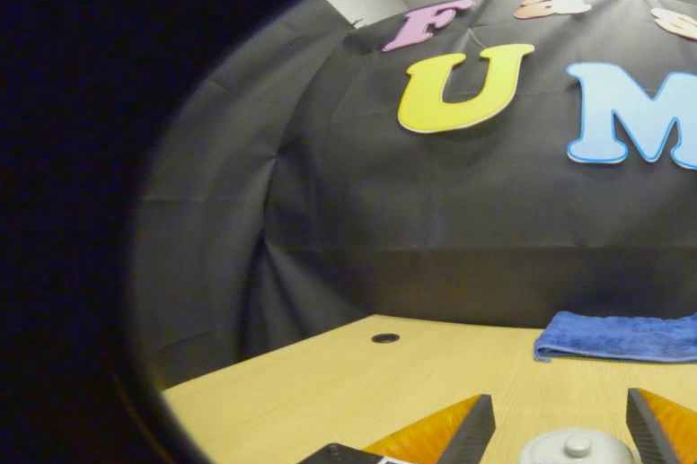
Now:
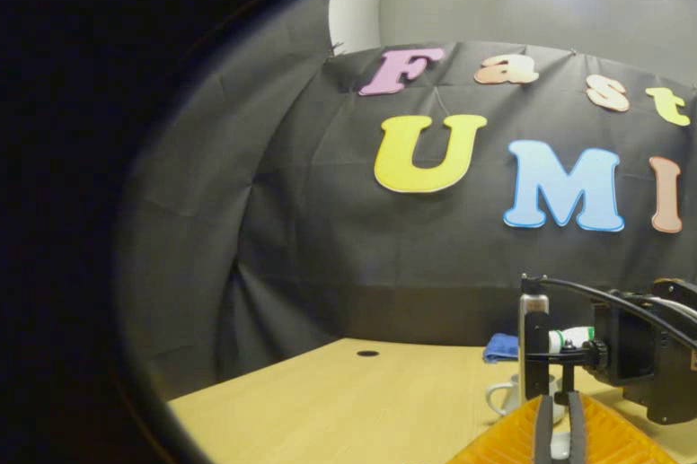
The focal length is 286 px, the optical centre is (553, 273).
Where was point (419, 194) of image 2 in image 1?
[452, 132]
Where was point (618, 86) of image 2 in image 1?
[690, 20]
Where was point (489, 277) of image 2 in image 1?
[550, 235]
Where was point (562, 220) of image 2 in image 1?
[651, 154]
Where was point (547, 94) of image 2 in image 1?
[606, 23]
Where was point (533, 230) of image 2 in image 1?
[611, 167]
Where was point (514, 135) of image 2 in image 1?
[572, 60]
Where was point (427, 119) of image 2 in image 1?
[461, 56]
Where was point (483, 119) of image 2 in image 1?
[530, 47]
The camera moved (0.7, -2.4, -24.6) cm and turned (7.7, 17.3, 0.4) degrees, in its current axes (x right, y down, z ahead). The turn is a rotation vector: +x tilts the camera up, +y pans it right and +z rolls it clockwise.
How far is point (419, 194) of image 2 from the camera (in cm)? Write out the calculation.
Same point in image 1: (452, 132)
Lens distortion: too large to triangulate
Estimated depth ≈ 74.1 cm
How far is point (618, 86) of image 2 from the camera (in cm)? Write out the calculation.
Same point in image 1: (690, 20)
Lens distortion: too large to triangulate
Estimated depth ≈ 98.0 cm
